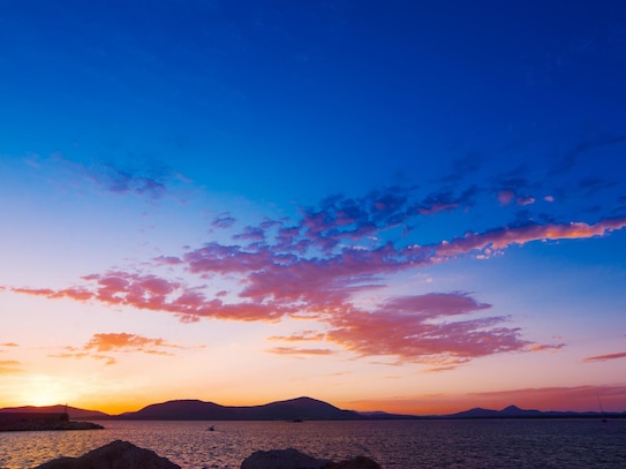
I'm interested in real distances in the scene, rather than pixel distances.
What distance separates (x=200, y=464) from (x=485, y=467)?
124ft

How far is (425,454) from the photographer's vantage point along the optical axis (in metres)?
78.8

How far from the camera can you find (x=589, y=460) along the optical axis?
6876 centimetres

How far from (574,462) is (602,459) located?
23.8 feet

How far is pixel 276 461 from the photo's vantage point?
110 ft

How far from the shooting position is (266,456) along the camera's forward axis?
34.5 m

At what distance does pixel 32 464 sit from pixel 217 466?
85.7ft

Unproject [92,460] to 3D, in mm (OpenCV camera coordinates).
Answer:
(-13968, 14226, 30120)

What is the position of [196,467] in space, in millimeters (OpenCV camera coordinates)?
(-15285, 30333, 62357)

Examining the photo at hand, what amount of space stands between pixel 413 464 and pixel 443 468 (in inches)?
193

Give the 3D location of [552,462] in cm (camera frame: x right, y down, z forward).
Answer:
(3342, 3161, 6649)

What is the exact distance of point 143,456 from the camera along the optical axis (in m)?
31.7

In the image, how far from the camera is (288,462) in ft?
110

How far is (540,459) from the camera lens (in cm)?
7099

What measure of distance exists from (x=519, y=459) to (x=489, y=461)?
23.5 feet

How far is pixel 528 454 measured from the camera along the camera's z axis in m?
78.8

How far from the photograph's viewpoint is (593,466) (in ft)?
203

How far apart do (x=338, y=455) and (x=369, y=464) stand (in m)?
57.8
